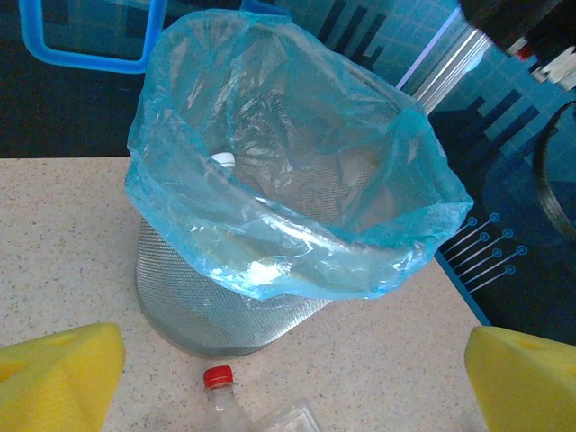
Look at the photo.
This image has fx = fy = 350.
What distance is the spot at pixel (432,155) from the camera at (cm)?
roughly 30.2 centimetres

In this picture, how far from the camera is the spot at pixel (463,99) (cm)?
roughly 68.0 centimetres

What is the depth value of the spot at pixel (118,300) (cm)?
roughly 39.9 centimetres

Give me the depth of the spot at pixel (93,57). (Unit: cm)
roughly 39.2 centimetres

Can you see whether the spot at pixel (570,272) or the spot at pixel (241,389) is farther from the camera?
the spot at pixel (570,272)

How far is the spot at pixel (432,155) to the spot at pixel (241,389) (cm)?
roughly 32.3 centimetres

